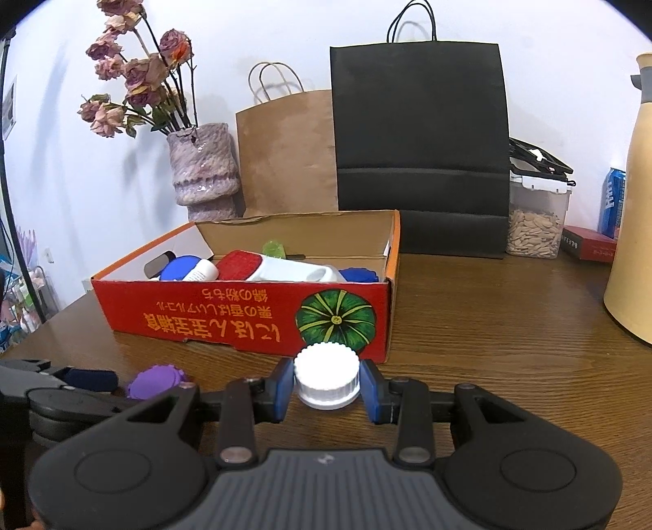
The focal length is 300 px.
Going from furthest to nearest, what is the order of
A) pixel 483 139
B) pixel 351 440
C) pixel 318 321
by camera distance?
pixel 483 139 > pixel 318 321 > pixel 351 440

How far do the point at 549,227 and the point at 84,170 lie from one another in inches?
49.82

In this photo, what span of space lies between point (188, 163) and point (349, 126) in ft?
0.962

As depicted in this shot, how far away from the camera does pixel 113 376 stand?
0.209 metres

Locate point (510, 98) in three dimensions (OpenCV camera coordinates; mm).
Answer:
(313, -337, 365)

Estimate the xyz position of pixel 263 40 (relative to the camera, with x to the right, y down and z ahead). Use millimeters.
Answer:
(-126, -501, 429)

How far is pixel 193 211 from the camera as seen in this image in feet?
1.728

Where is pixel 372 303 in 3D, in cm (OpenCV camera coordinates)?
(3.0, 0.6, 20.1)

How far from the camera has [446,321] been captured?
269mm

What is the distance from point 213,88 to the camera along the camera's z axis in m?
0.504

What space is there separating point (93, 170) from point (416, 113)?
0.976 metres

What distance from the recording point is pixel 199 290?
230mm

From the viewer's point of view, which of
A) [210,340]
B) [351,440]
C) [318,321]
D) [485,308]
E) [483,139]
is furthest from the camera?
[483,139]

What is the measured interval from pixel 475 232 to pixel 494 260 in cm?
4.9

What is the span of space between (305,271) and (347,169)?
243 millimetres

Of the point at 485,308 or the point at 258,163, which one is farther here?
the point at 258,163

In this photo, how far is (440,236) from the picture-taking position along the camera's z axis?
0.411 metres

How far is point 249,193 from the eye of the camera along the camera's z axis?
1.788 feet

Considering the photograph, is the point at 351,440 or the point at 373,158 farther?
the point at 373,158

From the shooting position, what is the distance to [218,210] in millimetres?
536

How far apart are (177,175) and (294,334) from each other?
438 mm

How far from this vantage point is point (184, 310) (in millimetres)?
246
